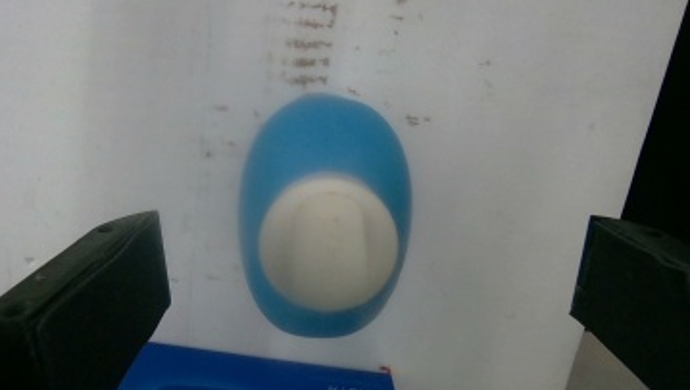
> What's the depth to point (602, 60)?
28.1 centimeters
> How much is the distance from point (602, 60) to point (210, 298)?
31.3 centimeters
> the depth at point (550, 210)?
30.1 centimeters
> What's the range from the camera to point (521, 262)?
30.8 centimeters
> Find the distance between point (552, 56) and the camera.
27.8 centimeters
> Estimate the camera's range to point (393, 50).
27.0 centimeters
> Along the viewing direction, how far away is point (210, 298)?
29.7 centimeters
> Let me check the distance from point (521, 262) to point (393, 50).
17.6 centimeters
